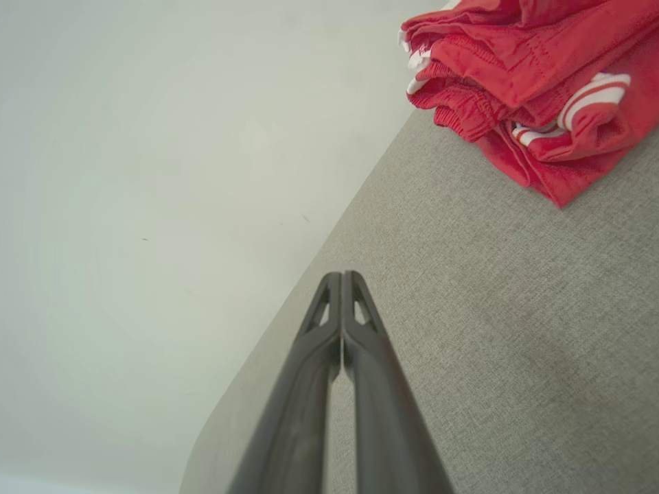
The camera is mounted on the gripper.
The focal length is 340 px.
dist the surface at x=452, y=397 to the surface at x=631, y=351? A rough figure will do.
Answer:
Best guess: 9 cm.
Determine whether the surface at x=474, y=387 or the surface at x=631, y=351 is closer to the camera.
Answer:
Going with the surface at x=631, y=351.
Compare the depth of the surface at x=193, y=110 and the surface at x=608, y=189; which is closer to the camera?
Answer:
The nearer one is the surface at x=608, y=189.
Report the depth value at the surface at x=155, y=152. A rough figure will do.
Answer:
Around 48 cm.
From the camera, how far is the surface at x=585, y=322? A rough figure will do.
Answer:
15 cm from the camera.
What's the range from the camera to the surface at x=452, y=397? A rough figure will do.
Answer:
Estimated at 19 cm.
